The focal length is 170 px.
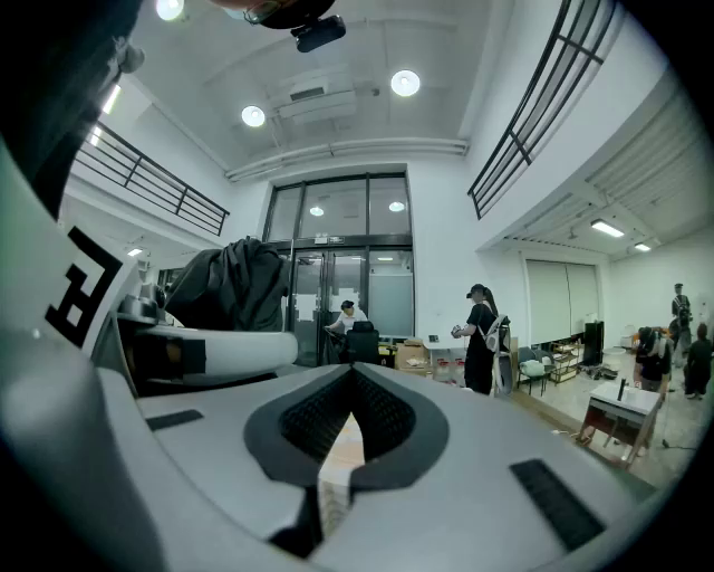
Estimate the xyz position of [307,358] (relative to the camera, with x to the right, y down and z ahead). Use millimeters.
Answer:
(-896, 1407, 2821)

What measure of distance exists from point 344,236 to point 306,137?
2.576 metres

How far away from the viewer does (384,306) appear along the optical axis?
279.1 centimetres

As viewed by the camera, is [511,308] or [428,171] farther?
[428,171]

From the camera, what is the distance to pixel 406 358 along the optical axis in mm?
2048

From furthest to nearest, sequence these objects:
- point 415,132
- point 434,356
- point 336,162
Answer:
1. point 336,162
2. point 415,132
3. point 434,356

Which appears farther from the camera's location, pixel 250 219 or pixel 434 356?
pixel 250 219

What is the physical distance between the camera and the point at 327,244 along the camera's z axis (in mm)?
3014

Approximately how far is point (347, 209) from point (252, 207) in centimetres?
220.4

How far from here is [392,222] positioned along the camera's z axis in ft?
9.876

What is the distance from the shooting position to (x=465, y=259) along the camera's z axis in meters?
2.422

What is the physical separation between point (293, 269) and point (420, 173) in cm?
307.0

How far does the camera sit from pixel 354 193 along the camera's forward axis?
127.60 inches

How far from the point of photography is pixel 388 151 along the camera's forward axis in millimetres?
2836

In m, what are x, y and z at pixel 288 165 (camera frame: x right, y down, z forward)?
(-1.541, -2.586, 3.202)

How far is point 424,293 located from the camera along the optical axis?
2.475m

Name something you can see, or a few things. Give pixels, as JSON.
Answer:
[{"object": "umbrella", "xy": [229, 285]}]

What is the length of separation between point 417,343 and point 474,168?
3192 mm
